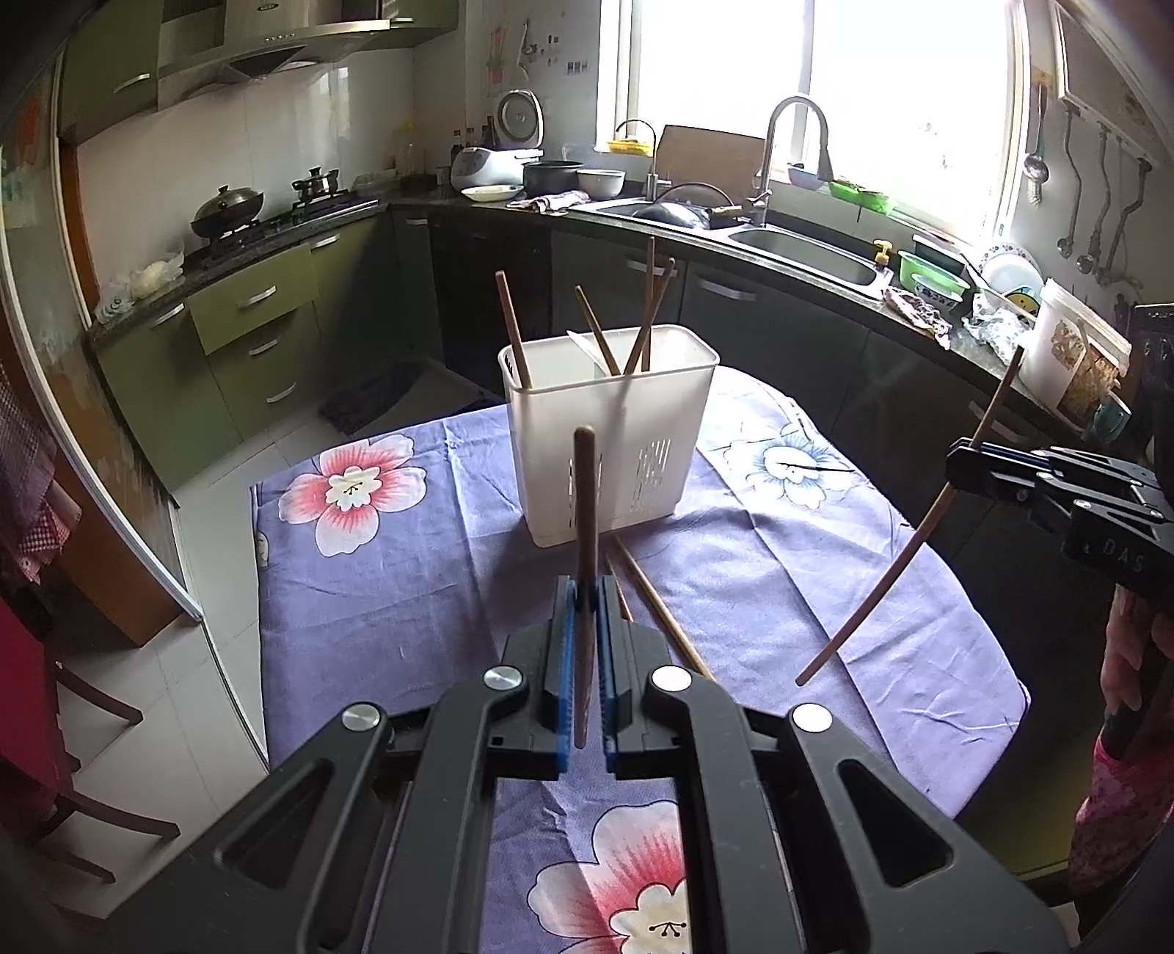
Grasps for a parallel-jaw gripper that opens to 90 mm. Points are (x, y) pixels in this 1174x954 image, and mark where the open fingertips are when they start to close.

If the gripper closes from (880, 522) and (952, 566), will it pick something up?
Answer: Yes

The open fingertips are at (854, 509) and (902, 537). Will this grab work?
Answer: No

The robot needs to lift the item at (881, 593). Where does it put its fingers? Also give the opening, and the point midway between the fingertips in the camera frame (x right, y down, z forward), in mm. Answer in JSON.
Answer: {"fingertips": [[894, 531], [938, 558]], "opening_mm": 29, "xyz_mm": [162, 31, 174]}

